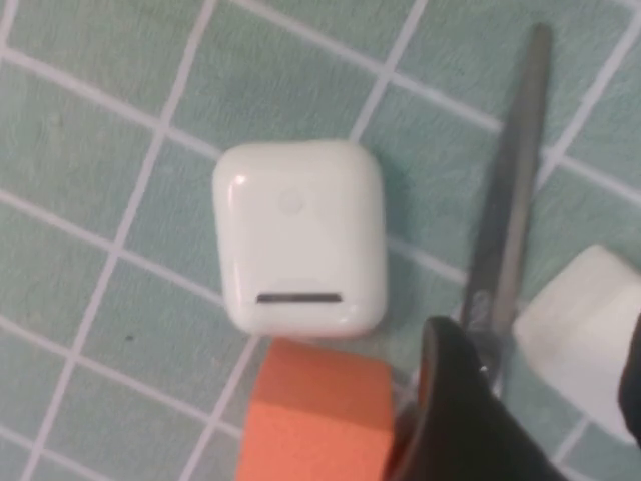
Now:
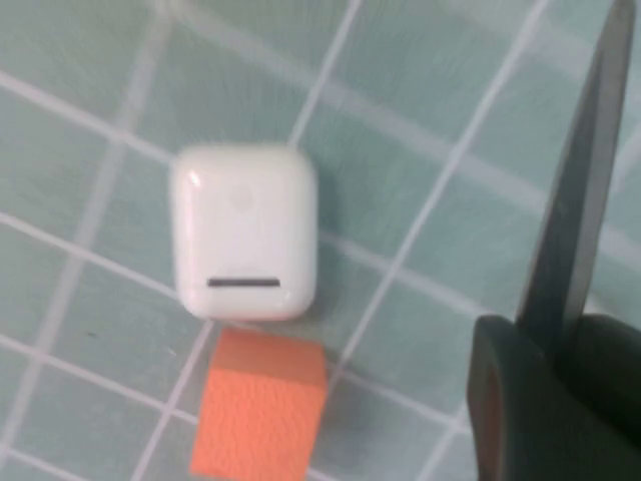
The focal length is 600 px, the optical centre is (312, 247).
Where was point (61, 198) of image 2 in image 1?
[93, 188]
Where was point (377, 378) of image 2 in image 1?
hidden
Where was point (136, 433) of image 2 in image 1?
[177, 443]
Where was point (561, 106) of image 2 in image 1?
out of view
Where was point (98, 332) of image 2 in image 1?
[136, 335]
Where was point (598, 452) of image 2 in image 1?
on the gripper
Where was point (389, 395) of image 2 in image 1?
hidden
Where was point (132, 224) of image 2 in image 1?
[172, 220]
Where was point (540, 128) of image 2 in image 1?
out of view
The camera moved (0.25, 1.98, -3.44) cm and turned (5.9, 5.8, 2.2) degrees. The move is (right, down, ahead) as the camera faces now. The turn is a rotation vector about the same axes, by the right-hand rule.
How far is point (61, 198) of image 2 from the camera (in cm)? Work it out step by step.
Match in image 1: (93, 188)
Lens distortion: small
Without the rotation = (93, 188) rotated by (-5.9, -5.8, -2.2) degrees = (21, 259)
Disparity in y = 259 - 198 = 61 px
Pixels from centre = 259 - 247 = 12 px
Depth = (focal length * move down - pixels from centre * move ahead) / disparity = (600 * 1.98 - 12 * (-3.44)) / 61 = (1188 - (-41.28)) / 61 = 1229.28 / 61 = 20.2 cm
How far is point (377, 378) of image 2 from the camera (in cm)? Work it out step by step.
Match in image 1: hidden, so can't triangulate
Depth ~ 22.6 cm
